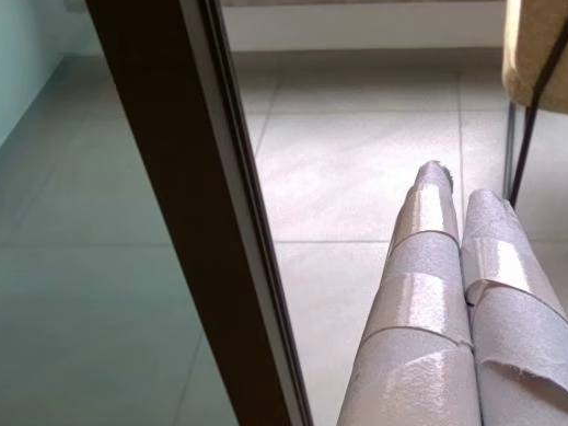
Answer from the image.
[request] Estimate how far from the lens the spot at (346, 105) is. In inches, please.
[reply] Looks like 80.6 in.
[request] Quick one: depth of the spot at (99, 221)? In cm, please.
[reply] Around 77.8 cm.
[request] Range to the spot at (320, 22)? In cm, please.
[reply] The spot at (320, 22) sits about 216.1 cm away.
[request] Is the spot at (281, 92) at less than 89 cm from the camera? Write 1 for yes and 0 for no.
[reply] 0
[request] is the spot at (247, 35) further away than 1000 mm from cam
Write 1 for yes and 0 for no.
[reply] 1
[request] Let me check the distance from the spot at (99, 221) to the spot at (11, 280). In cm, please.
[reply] The distance is about 16.8 cm.
